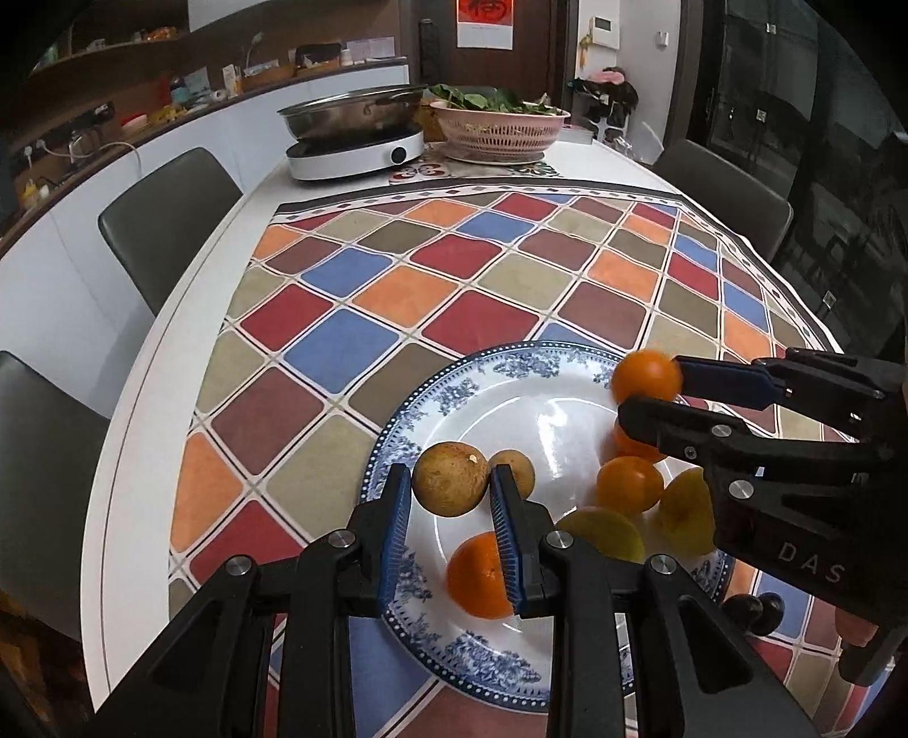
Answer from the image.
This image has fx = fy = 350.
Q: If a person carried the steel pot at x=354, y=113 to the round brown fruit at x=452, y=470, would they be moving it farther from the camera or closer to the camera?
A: closer
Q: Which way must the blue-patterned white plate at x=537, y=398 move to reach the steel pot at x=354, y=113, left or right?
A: left
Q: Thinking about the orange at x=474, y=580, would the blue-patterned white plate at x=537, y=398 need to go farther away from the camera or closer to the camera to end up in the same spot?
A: closer
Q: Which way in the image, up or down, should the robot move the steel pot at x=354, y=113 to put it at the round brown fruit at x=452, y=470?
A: down
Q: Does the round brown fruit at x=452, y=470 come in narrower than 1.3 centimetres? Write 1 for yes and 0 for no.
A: 0
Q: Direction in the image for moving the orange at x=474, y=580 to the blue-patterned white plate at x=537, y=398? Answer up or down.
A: up
